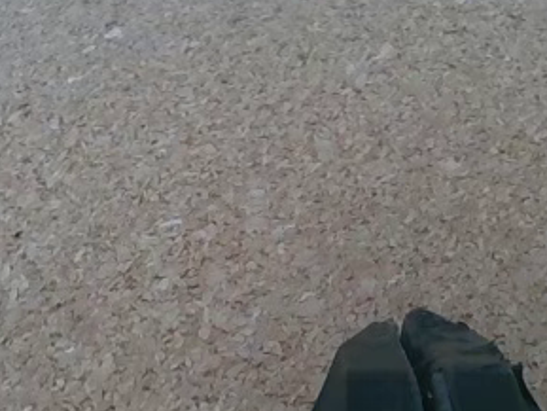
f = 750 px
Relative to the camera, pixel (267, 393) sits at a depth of 0.106 metres.
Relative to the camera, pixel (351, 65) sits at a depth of 0.155 metres.
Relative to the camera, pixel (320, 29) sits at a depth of 0.165 metres.
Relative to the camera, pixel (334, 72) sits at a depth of 0.154 metres.
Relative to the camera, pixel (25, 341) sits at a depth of 0.119 metres.
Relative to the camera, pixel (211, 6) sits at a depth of 0.178 metres.
